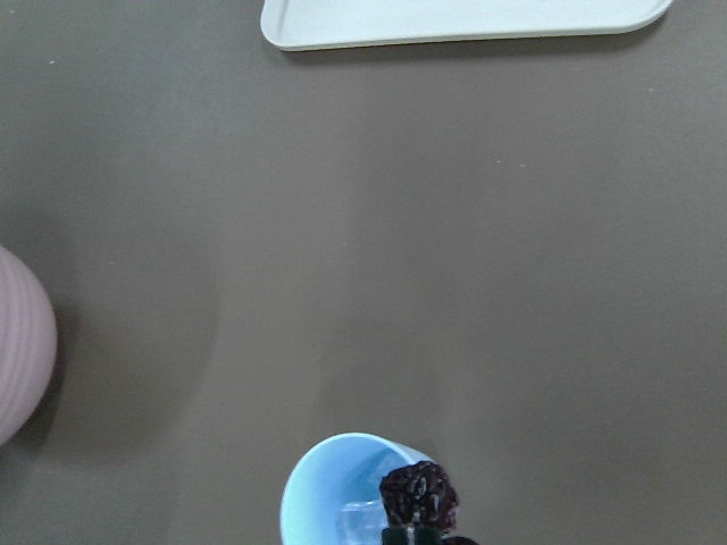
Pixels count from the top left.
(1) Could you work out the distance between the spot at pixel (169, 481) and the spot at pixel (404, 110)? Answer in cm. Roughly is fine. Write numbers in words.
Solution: Thirty-one centimetres.
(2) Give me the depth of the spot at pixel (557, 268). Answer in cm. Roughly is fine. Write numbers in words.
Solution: Thirty-one centimetres.
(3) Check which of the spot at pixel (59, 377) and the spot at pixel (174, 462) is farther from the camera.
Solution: The spot at pixel (59, 377).
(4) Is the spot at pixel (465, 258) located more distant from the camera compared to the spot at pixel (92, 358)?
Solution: Nope.
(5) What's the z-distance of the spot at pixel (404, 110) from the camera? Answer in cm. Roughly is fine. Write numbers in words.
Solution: Thirty-eight centimetres.
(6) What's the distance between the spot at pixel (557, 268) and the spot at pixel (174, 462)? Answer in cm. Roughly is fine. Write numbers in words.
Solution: Twenty-nine centimetres.
